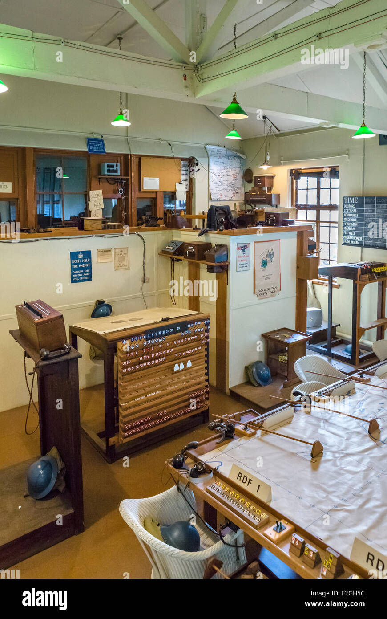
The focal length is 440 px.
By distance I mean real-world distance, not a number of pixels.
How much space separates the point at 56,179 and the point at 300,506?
20.1 ft

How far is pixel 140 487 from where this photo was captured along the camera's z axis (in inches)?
140

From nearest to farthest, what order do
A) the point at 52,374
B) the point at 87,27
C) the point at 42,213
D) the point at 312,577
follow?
the point at 312,577, the point at 52,374, the point at 87,27, the point at 42,213

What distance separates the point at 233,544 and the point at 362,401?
4.52 ft

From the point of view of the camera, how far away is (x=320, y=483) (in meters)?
2.19

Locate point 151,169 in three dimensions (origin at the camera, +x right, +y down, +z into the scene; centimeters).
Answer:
(-72, -243, 762)

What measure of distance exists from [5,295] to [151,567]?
3088 mm

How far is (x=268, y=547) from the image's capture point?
1.85 metres

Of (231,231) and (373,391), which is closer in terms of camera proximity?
(373,391)

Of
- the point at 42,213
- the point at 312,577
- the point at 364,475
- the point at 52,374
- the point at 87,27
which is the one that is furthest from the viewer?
the point at 42,213

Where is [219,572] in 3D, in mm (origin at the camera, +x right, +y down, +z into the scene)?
(128, 1275, 2123)

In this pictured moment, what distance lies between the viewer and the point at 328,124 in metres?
5.84

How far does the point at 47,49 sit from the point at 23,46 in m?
0.20

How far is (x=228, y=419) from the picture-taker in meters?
2.85

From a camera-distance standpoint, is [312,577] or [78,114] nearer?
[312,577]

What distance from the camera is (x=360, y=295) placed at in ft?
22.3

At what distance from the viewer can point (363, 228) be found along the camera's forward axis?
6.79 meters

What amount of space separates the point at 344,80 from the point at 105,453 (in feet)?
18.0

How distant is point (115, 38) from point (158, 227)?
9.08 feet

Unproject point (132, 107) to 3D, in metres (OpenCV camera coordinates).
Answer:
(-1.00, -3.33, 7.25)

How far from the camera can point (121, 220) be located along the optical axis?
24.6 ft

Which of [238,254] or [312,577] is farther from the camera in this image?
[238,254]

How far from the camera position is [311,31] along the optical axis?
11.1 feet
